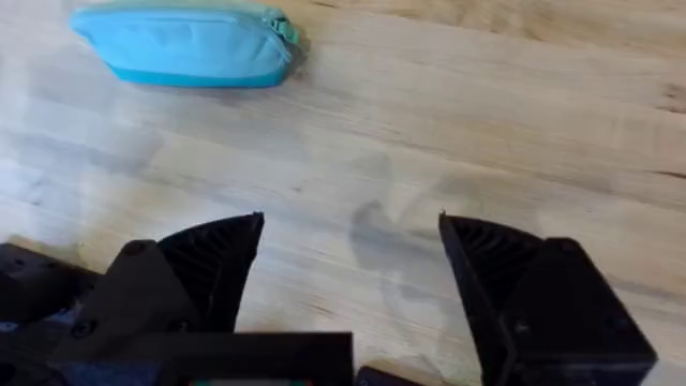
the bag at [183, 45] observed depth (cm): 39.8
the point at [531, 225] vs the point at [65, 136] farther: point at [65, 136]
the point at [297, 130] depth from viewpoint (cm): 44.7
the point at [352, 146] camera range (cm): 43.5
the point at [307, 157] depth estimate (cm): 44.5
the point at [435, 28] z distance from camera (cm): 41.8
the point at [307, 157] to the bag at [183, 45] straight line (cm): 16.9
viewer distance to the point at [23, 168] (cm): 51.5
